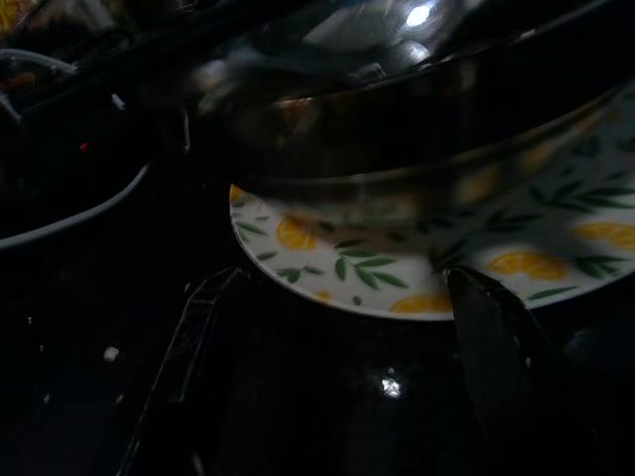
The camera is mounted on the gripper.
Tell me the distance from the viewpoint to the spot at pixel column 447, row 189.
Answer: ~4.7 in
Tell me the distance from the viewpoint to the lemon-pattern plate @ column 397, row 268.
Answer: ~5.8 in
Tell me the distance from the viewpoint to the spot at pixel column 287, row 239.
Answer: ~6.9 in
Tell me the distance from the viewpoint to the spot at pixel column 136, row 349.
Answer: ~6.8 in
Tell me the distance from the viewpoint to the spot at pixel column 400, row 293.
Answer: ~5.3 in
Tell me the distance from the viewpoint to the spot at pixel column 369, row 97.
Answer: ~3.8 in
